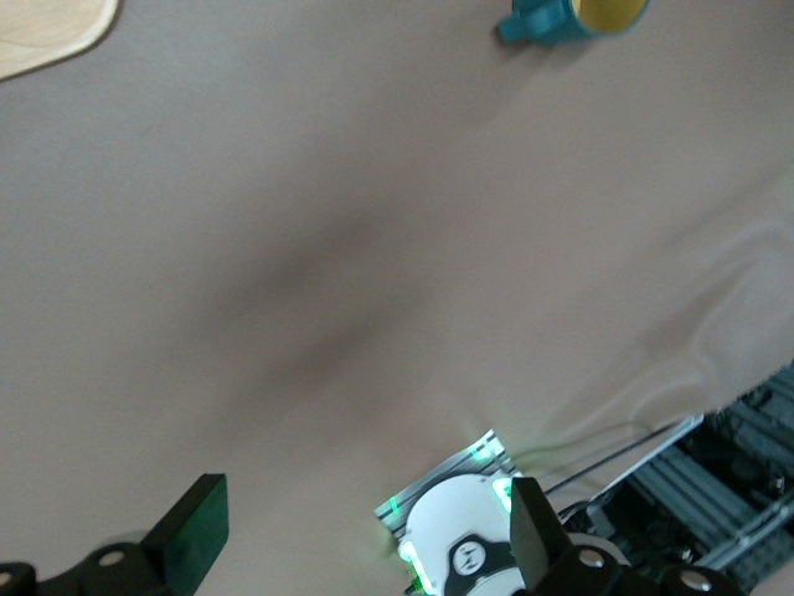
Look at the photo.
The cup sits 15.5 in from the gripper's fingertips.
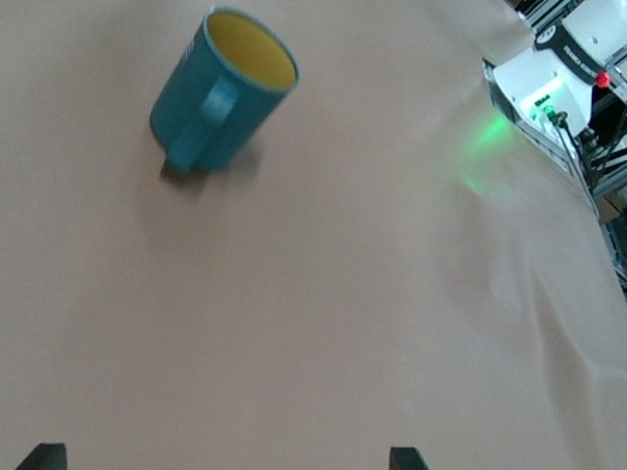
The cup sits 10.7 in from the gripper's fingertips.
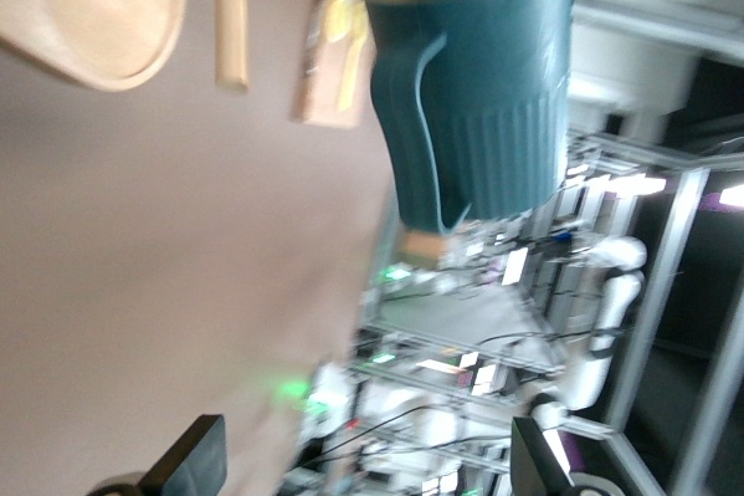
The cup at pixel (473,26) sits 5.4 in from the gripper's fingertips.
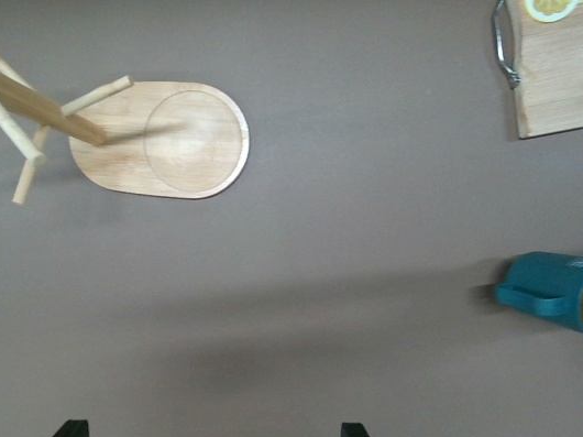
The cup sits 17.1 in from the gripper's fingertips.
